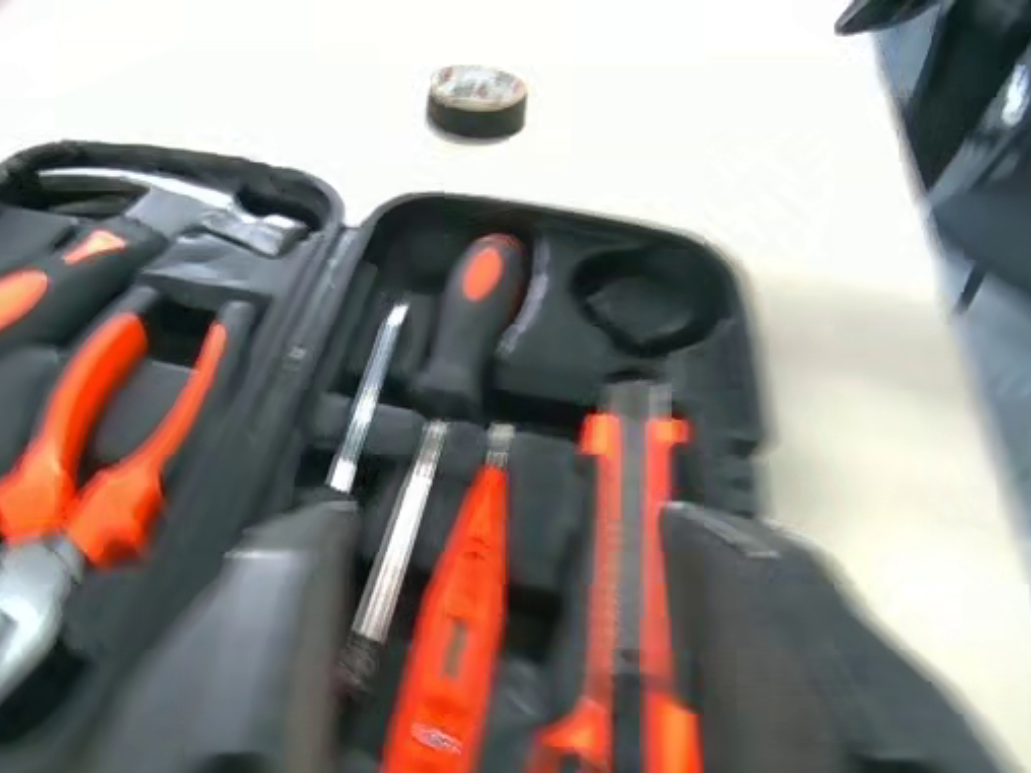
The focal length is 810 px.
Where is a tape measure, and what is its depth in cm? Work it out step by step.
Location: (477, 102)
Edges: (429, 102), (524, 102)
Apparent size = 524 - 429 = 95 px
Actual size ~ 4.7 cm
Distance = focal length * actual size / apparent size = 810 * 4.7 / 95 = 40.1 cm
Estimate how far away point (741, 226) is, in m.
0.351
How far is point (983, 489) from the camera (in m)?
0.264
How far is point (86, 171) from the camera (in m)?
0.307
